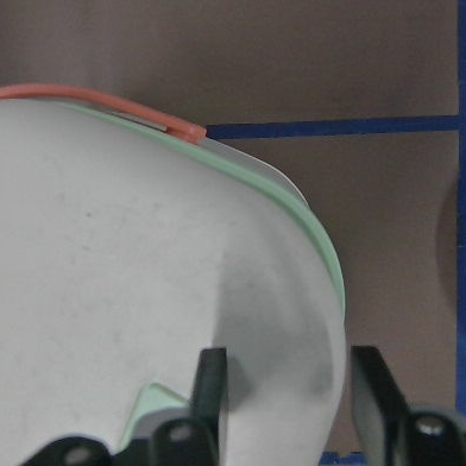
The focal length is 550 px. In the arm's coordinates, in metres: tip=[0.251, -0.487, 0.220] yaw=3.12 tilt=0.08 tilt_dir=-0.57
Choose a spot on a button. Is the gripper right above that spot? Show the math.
Button: pixel (162, 409)
Spot straight below the gripper: (289, 375)
Error right in the picture ≈ -0.040 m
Error up in the picture ≈ -0.013 m
Picture right, in the arm's axes = (cos(yaw), sin(yaw)) = (cos(3.12), sin(3.12)) = (-1.000, 0.022)
Picture up, in the arm's axes = (-sin(yaw), cos(yaw)) = (-0.022, -1.000)
Move = error right × picture right + error up × picture up = -0.040 × (-1.000, 0.022) + (-0.013) × (-0.022, -1.000) = (0.040, 0.012) m
Goal = tip + move = (0.251, -0.487) + (0.040, 0.012) = (0.291, -0.475) m
Distance to move = √(0.040² + 0.012²) = 0.042 m
Lined up (within 0.02 m)? 0.042 ≥ 0.02, so no
